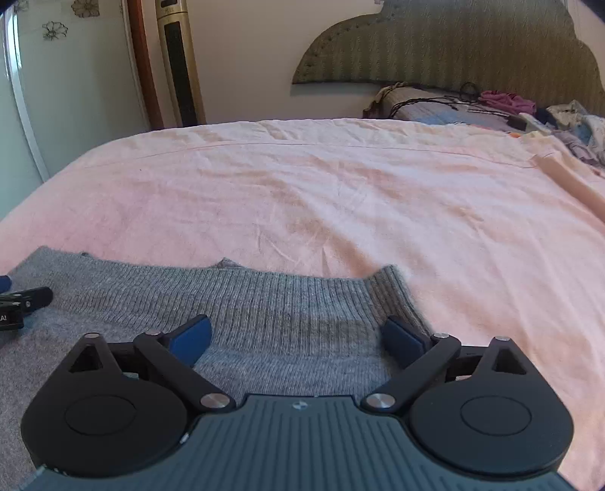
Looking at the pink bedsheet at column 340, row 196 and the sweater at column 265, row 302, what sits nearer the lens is the sweater.
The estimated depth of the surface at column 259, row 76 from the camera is 1074mm.
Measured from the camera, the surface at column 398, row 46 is 891mm away.
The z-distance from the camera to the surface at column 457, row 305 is 151mm.
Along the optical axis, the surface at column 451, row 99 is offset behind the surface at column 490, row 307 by 610mm.
